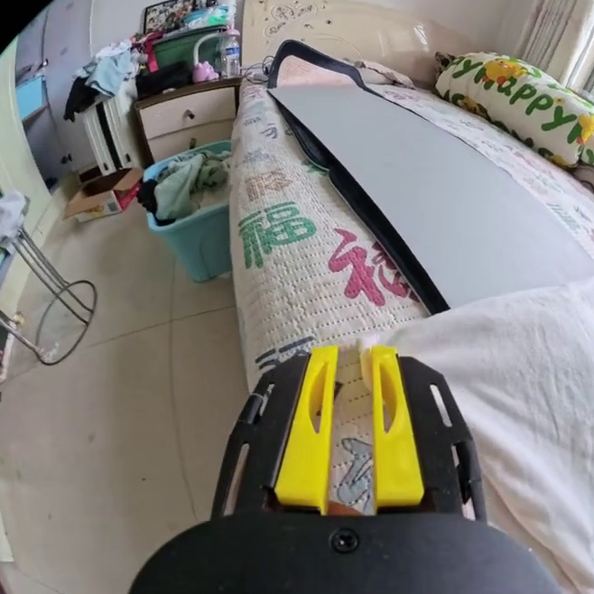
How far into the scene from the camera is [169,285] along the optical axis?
948 millimetres

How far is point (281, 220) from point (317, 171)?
6.32 inches

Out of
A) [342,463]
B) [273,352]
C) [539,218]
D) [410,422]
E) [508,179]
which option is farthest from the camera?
[508,179]

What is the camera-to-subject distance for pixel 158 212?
752 millimetres

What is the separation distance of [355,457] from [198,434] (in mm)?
633

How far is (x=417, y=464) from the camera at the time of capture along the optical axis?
5.5 cm

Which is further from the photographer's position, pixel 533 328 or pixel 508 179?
pixel 508 179

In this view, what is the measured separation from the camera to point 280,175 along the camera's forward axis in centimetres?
41.9

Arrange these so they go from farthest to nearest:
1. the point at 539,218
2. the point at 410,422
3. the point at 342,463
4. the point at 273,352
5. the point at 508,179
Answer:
the point at 508,179 > the point at 539,218 > the point at 273,352 > the point at 342,463 > the point at 410,422

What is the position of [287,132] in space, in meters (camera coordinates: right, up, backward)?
(-0.040, 0.405, -0.567)

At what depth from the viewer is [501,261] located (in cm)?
26.3

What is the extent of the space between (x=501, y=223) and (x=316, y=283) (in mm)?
332

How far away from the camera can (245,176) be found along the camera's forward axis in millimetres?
449

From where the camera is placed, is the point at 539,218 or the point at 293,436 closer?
the point at 293,436

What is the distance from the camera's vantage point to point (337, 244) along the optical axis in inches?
11.57

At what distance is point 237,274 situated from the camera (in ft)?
1.066

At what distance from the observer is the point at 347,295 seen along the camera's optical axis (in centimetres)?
24.8

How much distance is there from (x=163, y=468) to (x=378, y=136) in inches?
40.55

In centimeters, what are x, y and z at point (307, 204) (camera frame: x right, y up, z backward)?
(1.1, 13.3, -35.8)

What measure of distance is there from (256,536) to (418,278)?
0.263 meters

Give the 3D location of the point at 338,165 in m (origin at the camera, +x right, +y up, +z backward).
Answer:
(0.061, 0.226, -0.406)

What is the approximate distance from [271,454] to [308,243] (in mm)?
255

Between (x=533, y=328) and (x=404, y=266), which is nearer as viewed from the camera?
(x=533, y=328)
